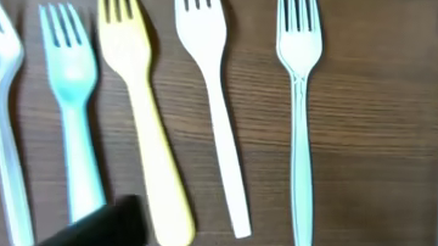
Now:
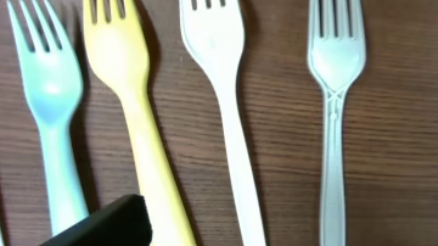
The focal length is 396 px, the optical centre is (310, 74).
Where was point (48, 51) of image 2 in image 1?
[69, 46]
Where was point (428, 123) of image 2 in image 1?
[376, 102]
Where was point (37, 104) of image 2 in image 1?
[59, 89]
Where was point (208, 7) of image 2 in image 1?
[198, 9]
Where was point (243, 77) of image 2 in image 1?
[226, 66]
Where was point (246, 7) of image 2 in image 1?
[228, 11]
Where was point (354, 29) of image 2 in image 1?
[313, 27]
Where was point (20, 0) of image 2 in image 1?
[49, 5]
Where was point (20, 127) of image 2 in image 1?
[45, 108]
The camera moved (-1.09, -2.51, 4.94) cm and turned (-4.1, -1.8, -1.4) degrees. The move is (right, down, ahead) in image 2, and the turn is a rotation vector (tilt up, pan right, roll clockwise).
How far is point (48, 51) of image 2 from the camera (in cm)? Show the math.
Match in image 1: (69, 46)
Lens distortion: small
Without the rotation = (69, 46) rotated by (4.1, 1.8, 1.4) degrees = (85, 12)
Disparity in y = 12 - 51 = -39 px
Pixels from centre = 12 - 74 = -62 px
Depth = (focal length × move down - pixels from centre × move ahead) / disparity = (396 × (-2.51) - (-62) × 4.94) / (-39) = (-993.96 - (-306.28)) / (-39) = -687.68 / (-39) = 17.6 cm
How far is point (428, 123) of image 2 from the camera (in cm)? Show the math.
Match in image 1: (376, 102)
Lens distortion: small
Without the rotation = (376, 102) rotated by (4.1, 1.8, 1.4) degrees = (388, 75)
Disparity in y = 75 - 123 = -48 px
Pixels from centre = 75 - 74 = 1 px
Depth = (focal length × move down - pixels from centre × move ahead) / disparity = (396 × (-2.51) - 1 × 4.94) / (-48) = (-993.96 - 4.94) / (-48) = -998.9 / (-48) = 20.8 cm
